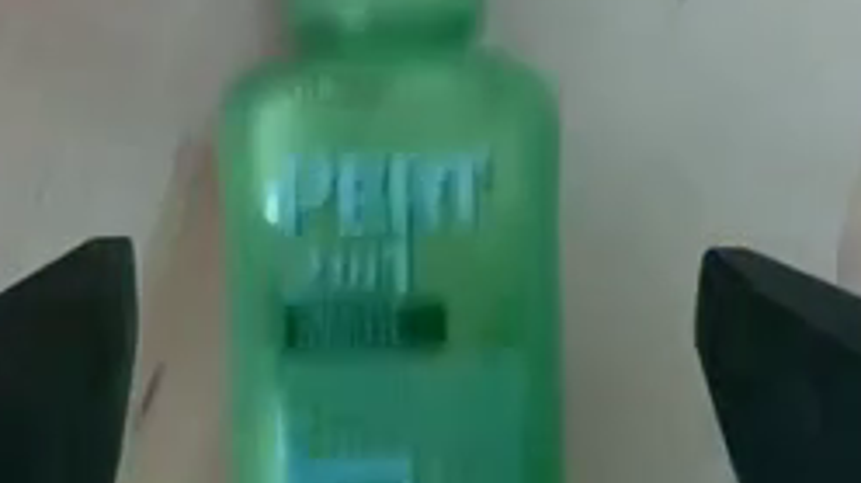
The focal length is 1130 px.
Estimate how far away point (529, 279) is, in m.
0.128
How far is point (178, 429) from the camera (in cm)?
14.1
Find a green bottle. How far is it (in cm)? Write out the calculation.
Pixel: (390, 133)
Edges: (230, 301), (557, 293)
Apparent size = √((557 - 230)² + (301 - 293)²) = 327 px
Actual size ≈ 3.7 cm
Distance from the camera = focal length · actual size / apparent size = 1130 · 3.7 / 327 = 12.8 cm
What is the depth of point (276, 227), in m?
0.122
